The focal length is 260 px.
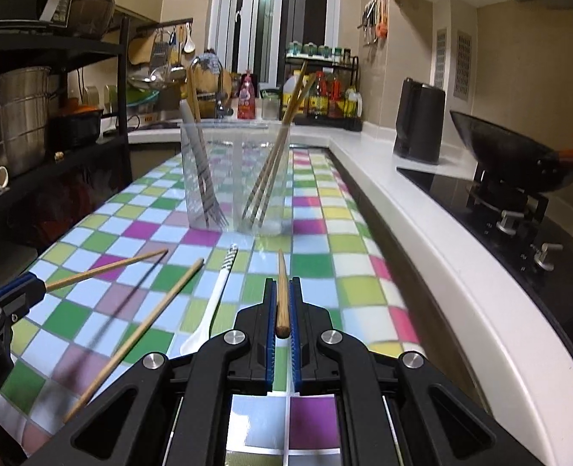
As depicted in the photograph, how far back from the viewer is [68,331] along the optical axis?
177mm

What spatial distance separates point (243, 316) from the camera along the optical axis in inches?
3.65

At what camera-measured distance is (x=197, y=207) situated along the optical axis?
0.364 m

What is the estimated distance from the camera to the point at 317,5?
1124mm

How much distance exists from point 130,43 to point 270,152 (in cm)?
161.7

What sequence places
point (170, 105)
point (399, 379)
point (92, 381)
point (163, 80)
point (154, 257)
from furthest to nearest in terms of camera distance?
point (170, 105), point (163, 80), point (154, 257), point (92, 381), point (399, 379)

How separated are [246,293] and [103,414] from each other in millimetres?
226

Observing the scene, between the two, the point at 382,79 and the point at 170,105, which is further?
the point at 170,105

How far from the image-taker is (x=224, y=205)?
1.177 feet

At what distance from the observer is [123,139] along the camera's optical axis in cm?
84.7

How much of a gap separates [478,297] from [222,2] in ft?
6.093

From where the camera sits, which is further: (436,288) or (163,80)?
(163,80)

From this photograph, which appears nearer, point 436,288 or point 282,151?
point 436,288

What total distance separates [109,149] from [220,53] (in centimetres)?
99.9

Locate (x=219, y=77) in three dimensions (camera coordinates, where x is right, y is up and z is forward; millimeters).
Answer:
(-340, 788, 1132)

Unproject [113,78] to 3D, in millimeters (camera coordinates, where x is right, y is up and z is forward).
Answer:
(-1008, 890, 1080)

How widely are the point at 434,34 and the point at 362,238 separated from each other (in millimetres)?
1069

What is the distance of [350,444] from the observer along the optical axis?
0.043m

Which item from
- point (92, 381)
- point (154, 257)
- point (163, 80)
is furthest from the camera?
point (163, 80)

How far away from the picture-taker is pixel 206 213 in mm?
367

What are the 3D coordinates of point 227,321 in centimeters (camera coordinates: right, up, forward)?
(-5.5, -8.3, 23.0)

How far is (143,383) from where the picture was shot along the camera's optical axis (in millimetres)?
54

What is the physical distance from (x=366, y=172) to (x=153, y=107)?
131.1 cm
